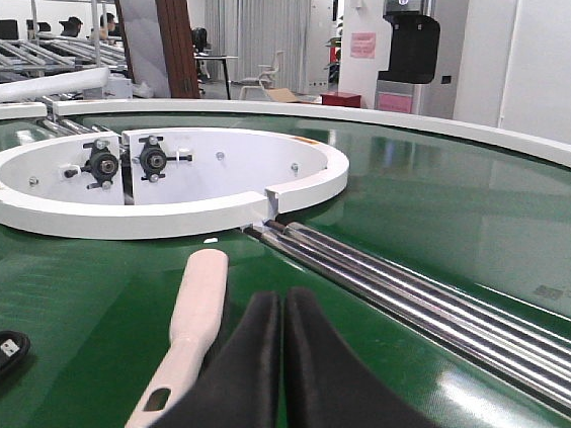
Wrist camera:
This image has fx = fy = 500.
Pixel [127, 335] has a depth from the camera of forty-four centimetres.
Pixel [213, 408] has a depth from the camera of seven centimetres.
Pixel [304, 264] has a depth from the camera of sixty centimetres.
